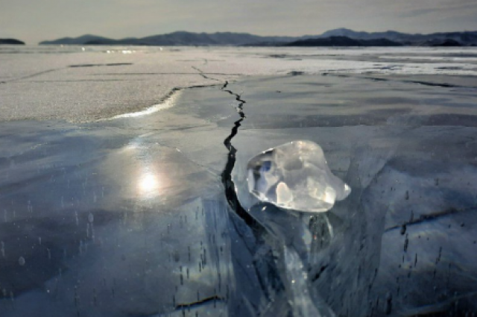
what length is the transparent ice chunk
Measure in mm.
My estimate is 190 mm.
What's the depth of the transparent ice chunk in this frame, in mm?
Close to 879 mm.
